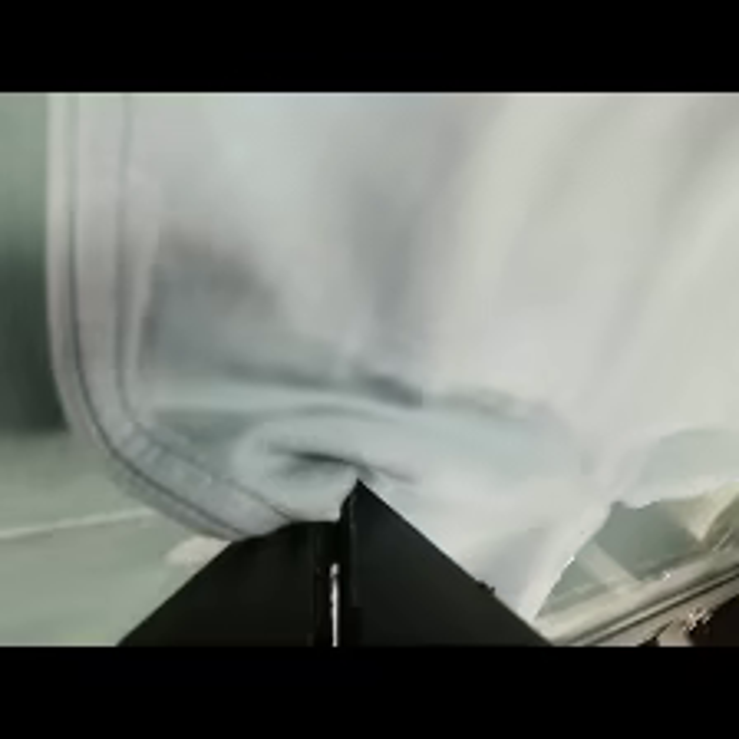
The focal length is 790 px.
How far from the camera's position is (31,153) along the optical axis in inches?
4.08

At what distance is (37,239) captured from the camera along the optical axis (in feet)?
0.368
